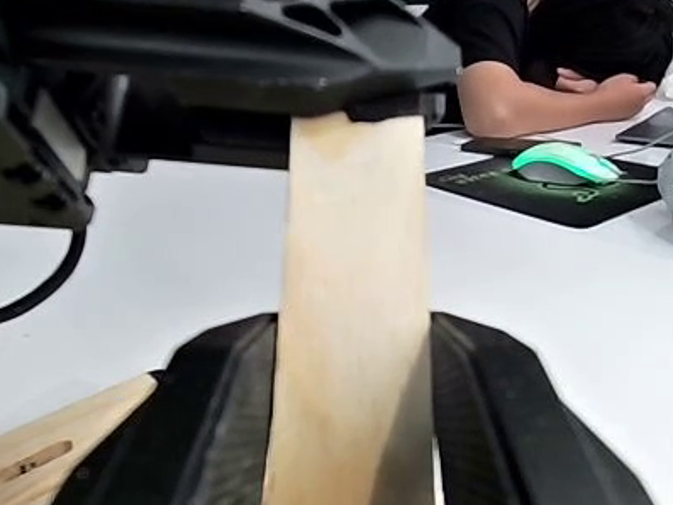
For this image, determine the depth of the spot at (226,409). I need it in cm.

around 6.2 centimeters

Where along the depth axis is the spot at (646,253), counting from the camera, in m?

around 0.440 meters

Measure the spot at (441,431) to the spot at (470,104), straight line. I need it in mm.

around 894 millimeters

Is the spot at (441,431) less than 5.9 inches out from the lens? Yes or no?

yes

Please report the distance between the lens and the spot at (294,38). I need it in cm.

around 9.5 centimeters

